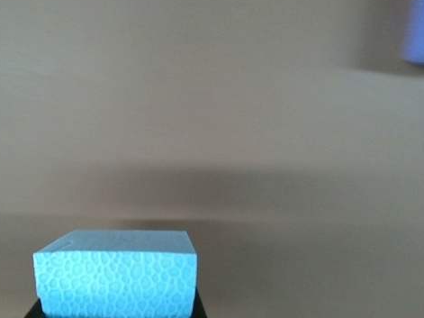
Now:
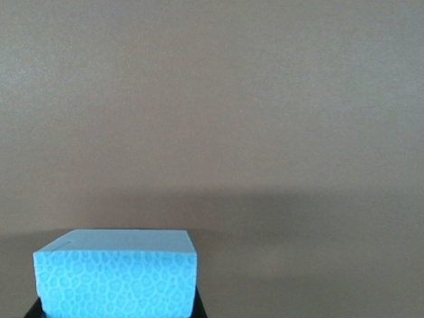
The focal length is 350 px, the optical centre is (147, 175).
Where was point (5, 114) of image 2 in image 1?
[335, 240]
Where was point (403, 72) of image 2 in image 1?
out of view
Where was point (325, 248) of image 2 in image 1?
out of view
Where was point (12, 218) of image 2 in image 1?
[328, 309]
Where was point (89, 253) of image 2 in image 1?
moved
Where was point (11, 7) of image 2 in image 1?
[350, 168]
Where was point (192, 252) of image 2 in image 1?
moved
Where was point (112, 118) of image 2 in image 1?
[406, 244]
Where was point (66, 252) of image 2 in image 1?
moved
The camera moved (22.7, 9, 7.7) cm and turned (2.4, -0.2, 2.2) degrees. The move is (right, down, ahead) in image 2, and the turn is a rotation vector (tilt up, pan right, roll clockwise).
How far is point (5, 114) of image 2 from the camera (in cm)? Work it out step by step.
In image 1: (335, 240)
Lens distortion: small
Corrected for the turn = (335, 240) rotated by (-2.4, 0.2, -2.2) degrees = (341, 248)
Shift in x = 341 − 5 = 336 px
Pixels from centre = 341 − 147 = 194 px
Depth = (focal length × move right − pixels from centre × move ahead) ÷ shift = (350 × 22.7 − 194 × 7.7) ÷ 336 = (7945 − 1493.8) ÷ 336 = 6451.2 ÷ 336 = 19.2 cm
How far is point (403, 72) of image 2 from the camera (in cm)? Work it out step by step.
In image 1: out of view, so can't triangulate
Depth ≈ 19.8 cm
